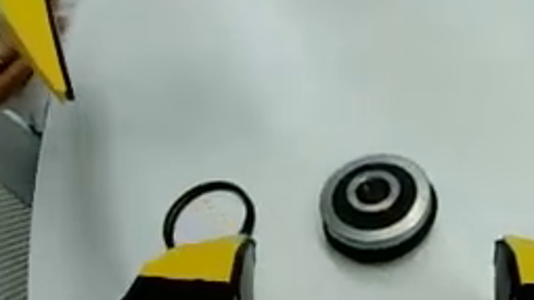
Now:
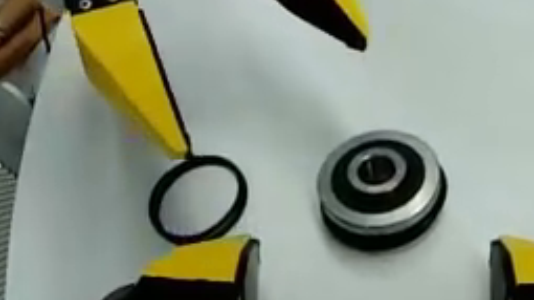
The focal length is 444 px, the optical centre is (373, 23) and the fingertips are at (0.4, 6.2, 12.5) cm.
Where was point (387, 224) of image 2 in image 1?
[384, 239]
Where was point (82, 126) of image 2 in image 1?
[90, 153]
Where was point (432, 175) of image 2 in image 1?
[423, 193]
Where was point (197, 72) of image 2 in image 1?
[197, 100]
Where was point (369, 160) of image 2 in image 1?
[366, 182]
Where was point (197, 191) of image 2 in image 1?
[207, 216]
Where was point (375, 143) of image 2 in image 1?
[371, 166]
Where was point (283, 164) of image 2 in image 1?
[286, 186]
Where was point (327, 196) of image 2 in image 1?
[329, 215]
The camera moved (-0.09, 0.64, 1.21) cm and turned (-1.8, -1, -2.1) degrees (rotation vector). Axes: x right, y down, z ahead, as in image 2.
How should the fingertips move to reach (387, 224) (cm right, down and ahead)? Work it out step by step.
Same point in image 1: (384, 239)
Lens distortion: too large to triangulate
Depth ~ 12.6 cm
Right of the camera ~ 0.4 cm
Down from the camera ~ 6.1 cm
Offset = (right, down, depth) - fingertips = (0.4, 6.1, 12.6) - (0.4, 6.2, 12.5) = (0.0, -0.1, 0.1) cm
Between the fingers? yes
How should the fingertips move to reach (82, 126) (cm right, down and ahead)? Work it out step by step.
Same point in image 1: (90, 153)
Lens distortion: too large to triangulate
Depth ~ 20.8 cm
Right of the camera ~ -16.5 cm
Down from the camera ~ 5.8 cm
Offset = (right, down, depth) - fingertips = (-16.5, 5.8, 20.8) - (0.4, 6.2, 12.5) = (-16.9, -0.4, 8.3) cm
Between the fingers? no
